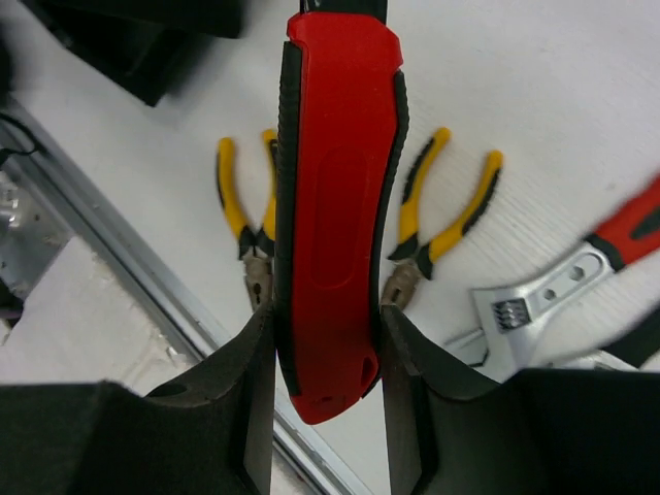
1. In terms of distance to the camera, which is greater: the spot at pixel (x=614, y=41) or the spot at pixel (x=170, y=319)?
spot at pixel (x=170, y=319)
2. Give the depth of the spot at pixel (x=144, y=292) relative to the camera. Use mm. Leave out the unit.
349
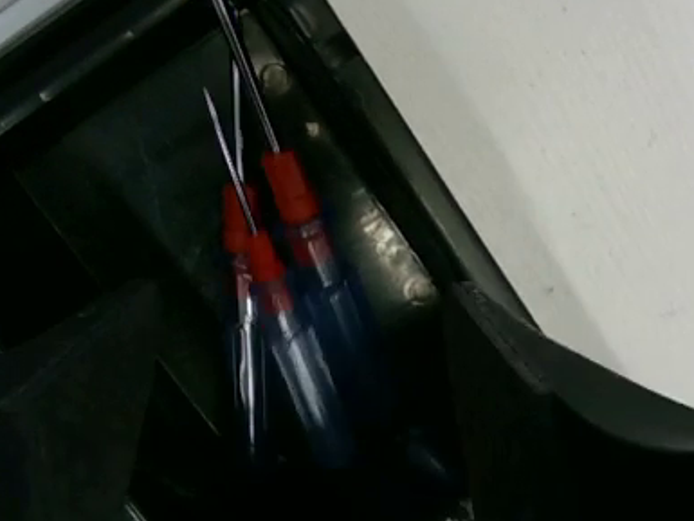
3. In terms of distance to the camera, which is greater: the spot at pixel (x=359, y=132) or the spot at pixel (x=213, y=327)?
spot at pixel (x=213, y=327)
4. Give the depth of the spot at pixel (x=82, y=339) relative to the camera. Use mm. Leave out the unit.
107
